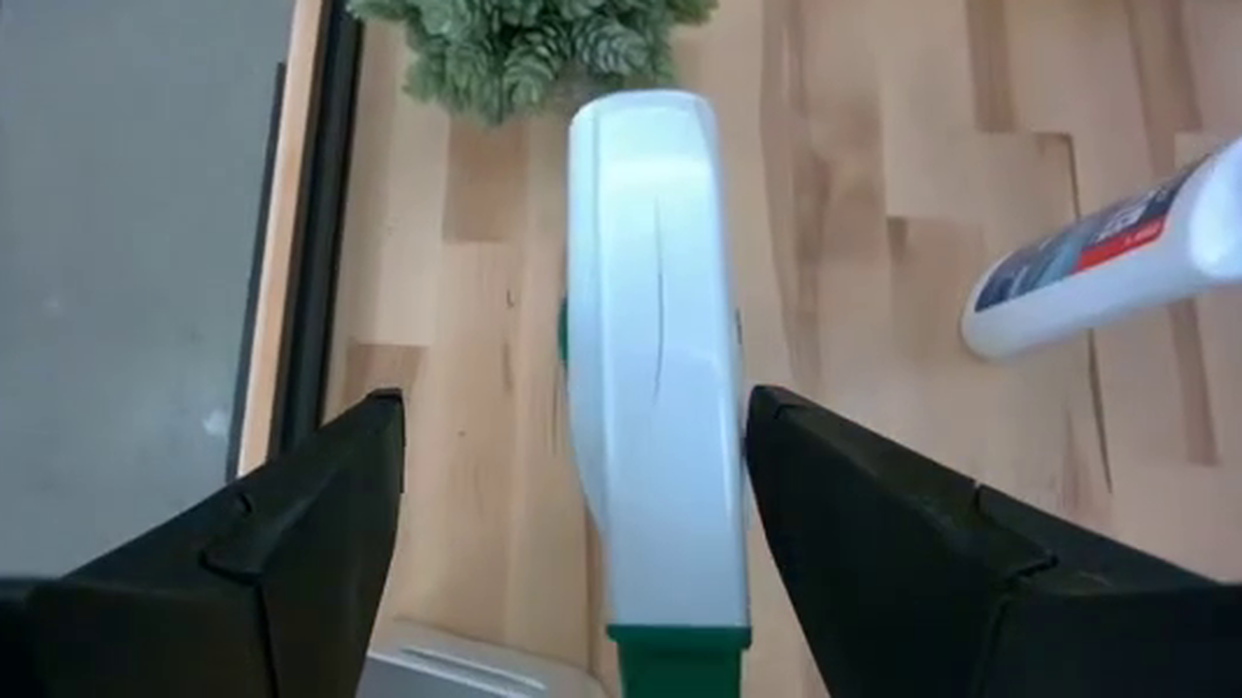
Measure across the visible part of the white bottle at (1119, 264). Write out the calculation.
Physical span ≈ 3.5 cm
Endpoints: (1095, 216), (1141, 307)
Span in the image = √((1141 - 1095)² + (307 - 216)²) = 102 px
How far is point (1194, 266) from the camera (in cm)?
21.2
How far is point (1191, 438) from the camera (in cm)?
33.1
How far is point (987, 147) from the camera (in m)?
0.37
